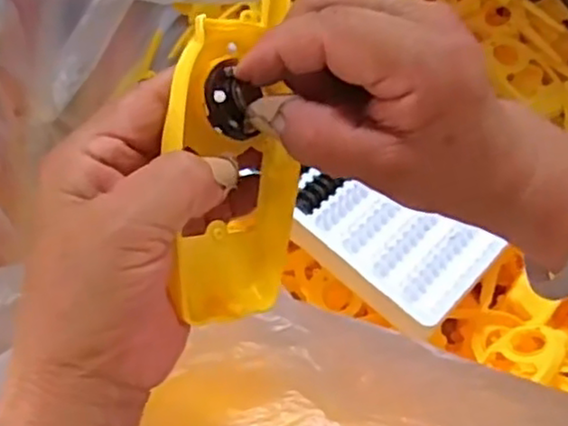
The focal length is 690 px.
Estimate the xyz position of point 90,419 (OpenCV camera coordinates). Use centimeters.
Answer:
(-6.1, 6.4, 21.8)

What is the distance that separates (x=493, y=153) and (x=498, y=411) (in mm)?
125

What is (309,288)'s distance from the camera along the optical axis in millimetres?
671

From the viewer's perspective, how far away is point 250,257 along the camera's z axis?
11.09 inches

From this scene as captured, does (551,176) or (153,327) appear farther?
(551,176)

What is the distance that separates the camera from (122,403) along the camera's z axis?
0.746ft

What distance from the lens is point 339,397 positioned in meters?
0.30

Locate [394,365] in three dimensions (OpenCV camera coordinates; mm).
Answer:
(50, 70, 325)

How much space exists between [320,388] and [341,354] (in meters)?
0.03

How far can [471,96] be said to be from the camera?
22.3cm

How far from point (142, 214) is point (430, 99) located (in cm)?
9.8

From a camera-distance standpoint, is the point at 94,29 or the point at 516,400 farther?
the point at 94,29

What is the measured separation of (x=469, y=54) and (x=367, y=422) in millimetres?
157

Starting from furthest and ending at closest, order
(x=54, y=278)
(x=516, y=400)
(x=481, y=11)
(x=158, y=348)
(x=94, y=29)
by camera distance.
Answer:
(x=481, y=11) → (x=94, y=29) → (x=516, y=400) → (x=158, y=348) → (x=54, y=278)

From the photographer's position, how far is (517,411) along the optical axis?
31.2 cm

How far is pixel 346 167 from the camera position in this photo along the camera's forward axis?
0.778 ft

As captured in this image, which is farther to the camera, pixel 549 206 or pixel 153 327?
pixel 549 206

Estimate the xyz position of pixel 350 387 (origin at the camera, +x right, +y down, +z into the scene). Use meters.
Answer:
(0.029, 0.075, 0.308)

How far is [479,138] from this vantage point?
0.24 meters

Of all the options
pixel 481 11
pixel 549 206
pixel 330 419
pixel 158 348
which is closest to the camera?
pixel 158 348

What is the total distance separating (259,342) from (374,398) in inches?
2.19

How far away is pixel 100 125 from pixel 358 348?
167mm

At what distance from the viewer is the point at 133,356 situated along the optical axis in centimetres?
22.2
